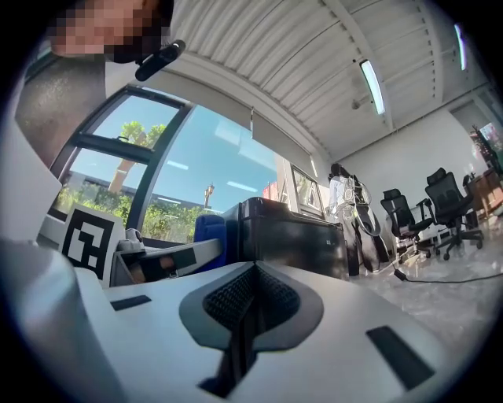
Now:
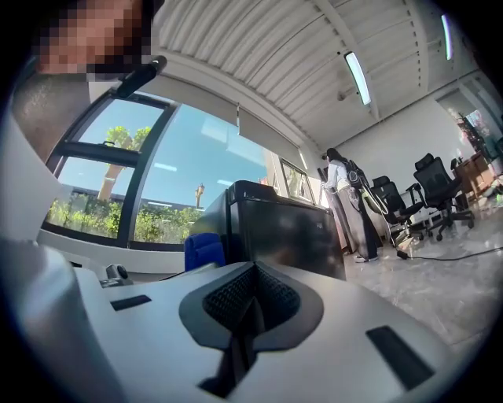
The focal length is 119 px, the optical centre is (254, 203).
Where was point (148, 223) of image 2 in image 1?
[156, 218]
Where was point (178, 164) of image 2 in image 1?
[190, 163]
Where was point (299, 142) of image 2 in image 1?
[311, 149]
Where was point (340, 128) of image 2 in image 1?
[353, 138]
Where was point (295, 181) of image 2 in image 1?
[304, 188]
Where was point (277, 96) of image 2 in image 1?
[291, 102]
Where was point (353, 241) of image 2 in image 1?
[359, 253]
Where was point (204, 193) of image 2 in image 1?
[213, 193]
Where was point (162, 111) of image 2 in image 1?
[177, 110]
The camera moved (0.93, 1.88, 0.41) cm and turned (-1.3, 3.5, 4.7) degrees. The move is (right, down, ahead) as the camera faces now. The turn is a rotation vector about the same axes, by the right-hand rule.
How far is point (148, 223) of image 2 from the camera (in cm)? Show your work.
In image 1: (156, 218)
Lens distortion: too large to triangulate
Depth by eye ≈ 68.0 cm
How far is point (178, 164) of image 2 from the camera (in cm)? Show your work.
In image 1: (190, 163)
Lens distortion: too large to triangulate
Depth by eye ≈ 93.4 cm
